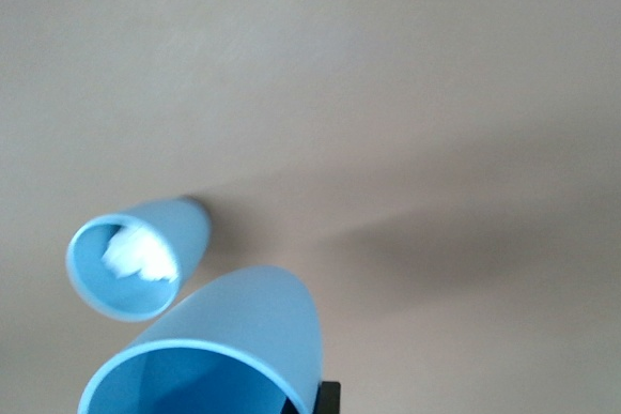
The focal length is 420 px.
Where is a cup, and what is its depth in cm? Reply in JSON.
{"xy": [215, 369], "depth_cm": 20.7}
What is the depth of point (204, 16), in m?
0.32
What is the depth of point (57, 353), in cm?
44.8
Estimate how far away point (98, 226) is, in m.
0.29
